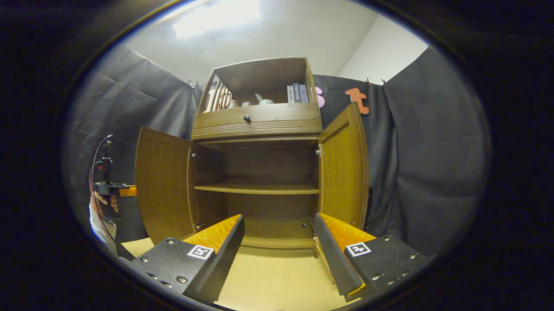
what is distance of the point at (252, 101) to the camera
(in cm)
93.2
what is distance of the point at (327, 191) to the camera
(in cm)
39.8
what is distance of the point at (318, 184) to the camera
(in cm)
50.8
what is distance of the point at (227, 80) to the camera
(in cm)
80.1
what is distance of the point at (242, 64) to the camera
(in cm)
64.9
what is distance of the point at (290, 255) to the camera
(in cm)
48.8
